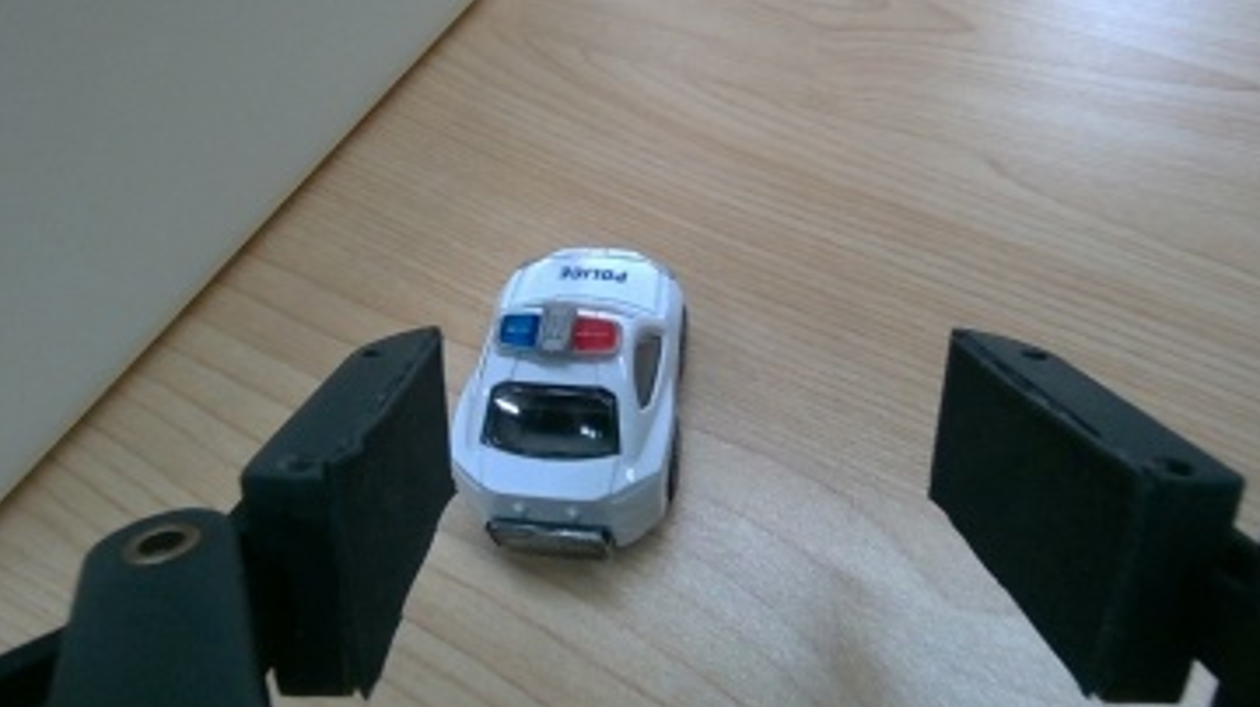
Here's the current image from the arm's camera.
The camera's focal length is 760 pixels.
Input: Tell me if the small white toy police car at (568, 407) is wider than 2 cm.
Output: Yes
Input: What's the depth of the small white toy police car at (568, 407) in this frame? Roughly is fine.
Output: 13 cm
